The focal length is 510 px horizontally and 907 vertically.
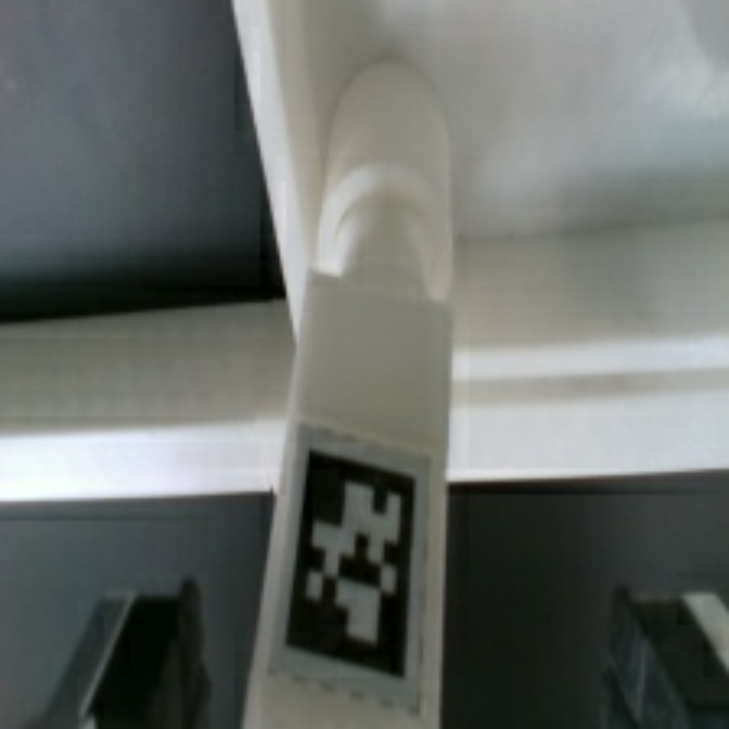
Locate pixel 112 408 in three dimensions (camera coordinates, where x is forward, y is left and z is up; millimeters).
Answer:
(167, 83, -9)

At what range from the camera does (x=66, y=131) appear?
15.2cm

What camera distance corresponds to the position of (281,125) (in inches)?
4.37

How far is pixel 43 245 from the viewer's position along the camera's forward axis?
17.2 cm

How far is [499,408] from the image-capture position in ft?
0.487

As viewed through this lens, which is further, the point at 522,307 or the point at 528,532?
the point at 528,532

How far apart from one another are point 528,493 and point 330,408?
138 mm

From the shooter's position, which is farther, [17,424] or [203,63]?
[17,424]

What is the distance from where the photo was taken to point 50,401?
0.560 ft

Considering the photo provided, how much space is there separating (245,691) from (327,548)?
0.834ft

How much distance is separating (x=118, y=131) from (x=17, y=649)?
0.835 feet

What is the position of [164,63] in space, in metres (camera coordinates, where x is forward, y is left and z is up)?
(0.141, 0.056, 0.045)

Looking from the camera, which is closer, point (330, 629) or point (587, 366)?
point (330, 629)

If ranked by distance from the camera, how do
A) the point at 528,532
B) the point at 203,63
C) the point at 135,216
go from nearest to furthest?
the point at 203,63, the point at 135,216, the point at 528,532

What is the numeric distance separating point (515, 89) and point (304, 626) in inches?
3.69

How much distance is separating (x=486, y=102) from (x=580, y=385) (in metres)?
0.052

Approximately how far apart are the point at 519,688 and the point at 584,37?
225 mm

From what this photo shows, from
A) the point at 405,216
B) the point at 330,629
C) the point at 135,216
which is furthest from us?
the point at 135,216

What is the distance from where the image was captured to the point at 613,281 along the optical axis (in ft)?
0.474

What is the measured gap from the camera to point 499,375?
0.148 m

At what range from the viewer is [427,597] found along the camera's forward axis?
9.0 cm

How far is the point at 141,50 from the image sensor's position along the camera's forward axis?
139mm

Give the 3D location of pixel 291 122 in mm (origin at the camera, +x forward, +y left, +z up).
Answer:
(115, 17, 30)
